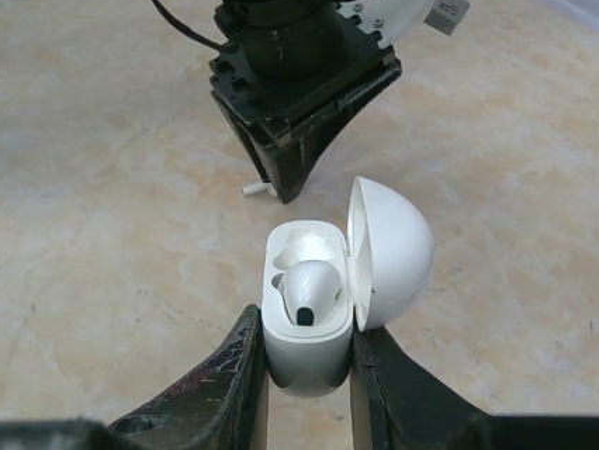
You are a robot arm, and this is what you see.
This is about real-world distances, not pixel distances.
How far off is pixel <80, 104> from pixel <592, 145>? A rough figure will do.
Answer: Roughly 434 millimetres in a straight line.
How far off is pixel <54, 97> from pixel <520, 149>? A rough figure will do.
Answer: Roughly 389 millimetres in a straight line.
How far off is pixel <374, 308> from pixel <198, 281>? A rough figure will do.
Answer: Roughly 239 millimetres in a straight line.
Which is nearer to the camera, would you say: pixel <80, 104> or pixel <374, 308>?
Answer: pixel <374, 308>
